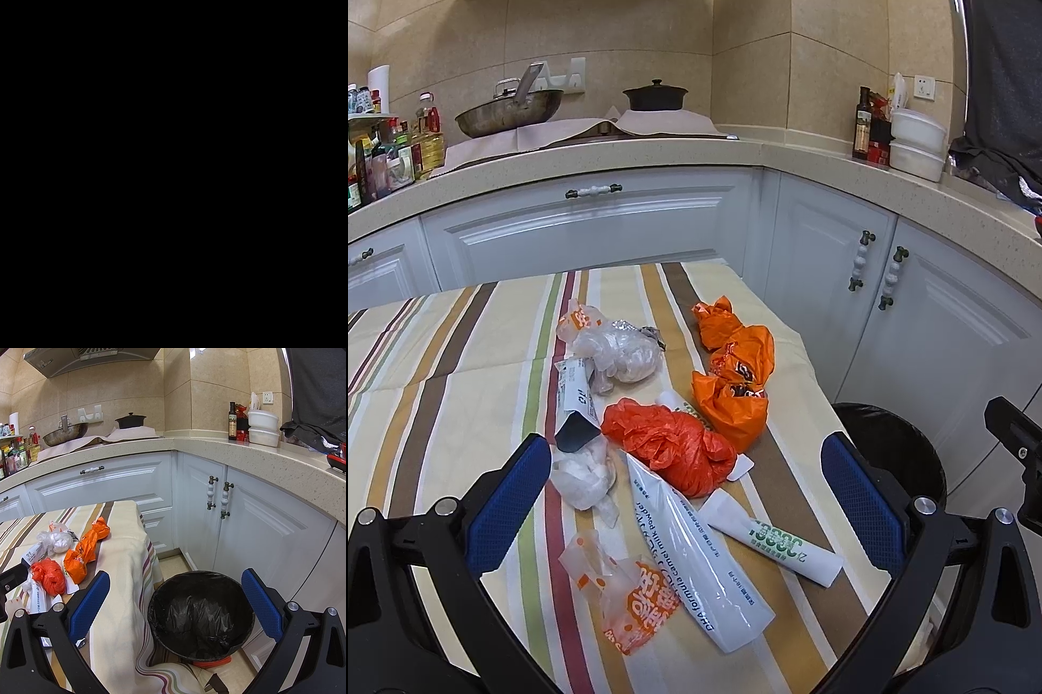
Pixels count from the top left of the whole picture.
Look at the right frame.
farther-by the point at (831, 163) vs the crumpled red-orange plastic bag at (671, 447): 32.7 cm
farther-by the point at (741, 474) vs the white milk-powder pouch at (697, 555): 6.7 cm
farther-by the point at (735, 104) vs the twisted orange bag at (734, 385): 66.8 cm
